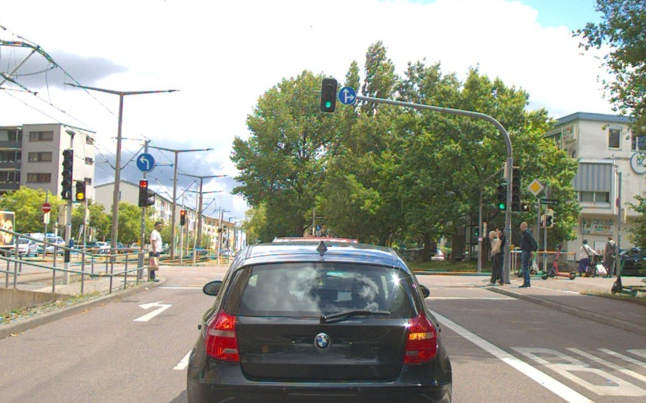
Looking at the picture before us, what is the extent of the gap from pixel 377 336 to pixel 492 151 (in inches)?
2018

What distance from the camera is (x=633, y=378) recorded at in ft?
32.1

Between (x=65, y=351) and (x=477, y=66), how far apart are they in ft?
208

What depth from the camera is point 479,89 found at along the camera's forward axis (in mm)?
58968

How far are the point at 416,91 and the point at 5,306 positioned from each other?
59.8 m

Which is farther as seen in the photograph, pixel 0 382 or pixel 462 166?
pixel 462 166

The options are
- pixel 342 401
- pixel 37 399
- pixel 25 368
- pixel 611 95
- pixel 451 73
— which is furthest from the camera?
pixel 451 73

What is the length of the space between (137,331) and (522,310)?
28.6ft

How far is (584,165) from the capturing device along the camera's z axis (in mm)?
62243

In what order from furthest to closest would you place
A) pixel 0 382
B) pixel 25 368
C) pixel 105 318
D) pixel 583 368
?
pixel 105 318
pixel 583 368
pixel 25 368
pixel 0 382

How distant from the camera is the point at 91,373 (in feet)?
31.5

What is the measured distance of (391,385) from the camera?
525 cm

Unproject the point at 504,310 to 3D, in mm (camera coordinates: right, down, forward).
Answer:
(3829, 2194, 18936)

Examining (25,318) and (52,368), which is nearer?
(52,368)

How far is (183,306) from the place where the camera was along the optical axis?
741 inches

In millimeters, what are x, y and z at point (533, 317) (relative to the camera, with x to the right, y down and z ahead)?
(4099, 2156, 17444)

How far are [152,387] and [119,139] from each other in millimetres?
45615

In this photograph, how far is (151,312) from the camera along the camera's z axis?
17.2 metres

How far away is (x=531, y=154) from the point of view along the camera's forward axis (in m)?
60.3

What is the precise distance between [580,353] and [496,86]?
163 feet

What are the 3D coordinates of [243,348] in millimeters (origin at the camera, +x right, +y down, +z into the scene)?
(-467, 825, 5291)

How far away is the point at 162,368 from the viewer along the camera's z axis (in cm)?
1008
